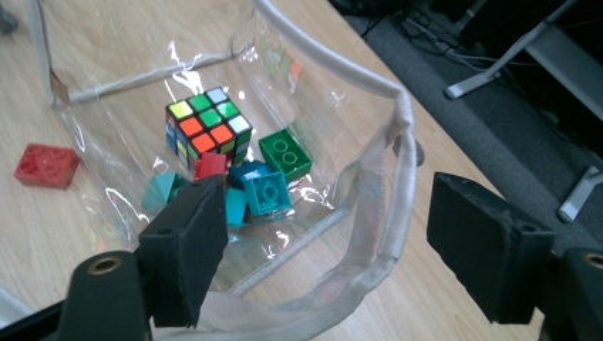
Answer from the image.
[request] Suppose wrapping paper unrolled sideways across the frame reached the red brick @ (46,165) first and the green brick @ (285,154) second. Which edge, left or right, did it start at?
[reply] left
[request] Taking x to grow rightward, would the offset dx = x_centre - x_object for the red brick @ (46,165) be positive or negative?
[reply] positive
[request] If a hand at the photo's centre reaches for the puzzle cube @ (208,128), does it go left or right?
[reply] left
